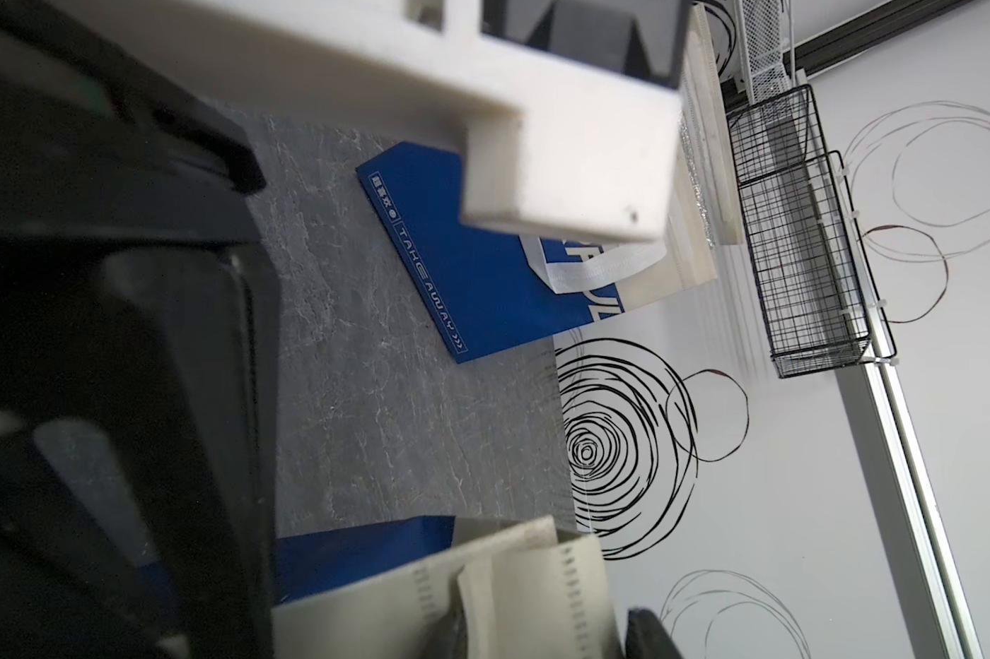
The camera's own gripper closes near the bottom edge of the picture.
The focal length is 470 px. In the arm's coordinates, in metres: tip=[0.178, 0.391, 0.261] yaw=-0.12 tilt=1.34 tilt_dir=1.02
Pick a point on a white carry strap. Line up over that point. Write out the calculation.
White carry strap: pixel (571, 277)
Going straight down, the gripper lands at: (553, 633)
Gap right in the image ≈ 0.164 m
Gap up in the image ≈ 0.277 m
Image right, in the arm's axes = (cos(yaw), sin(yaw)) = (cos(-0.12), sin(-0.12)) = (0.993, -0.120)
Image up, in the arm's axes = (-sin(yaw), cos(yaw)) = (0.120, 0.993)
Move = gap right × image right + gap up × image up = 0.164 × (0.993, -0.120) + 0.277 × (0.120, 0.993) = (0.196, 0.255) m
Target = tip + move = (0.178, 0.391) + (0.196, 0.255) = (0.374, 0.646) m
Length of the move = √(0.196² + 0.255²) = 0.322 m
Lined up to begin with (within 0.02 m)? 0.322 ≥ 0.02, so no
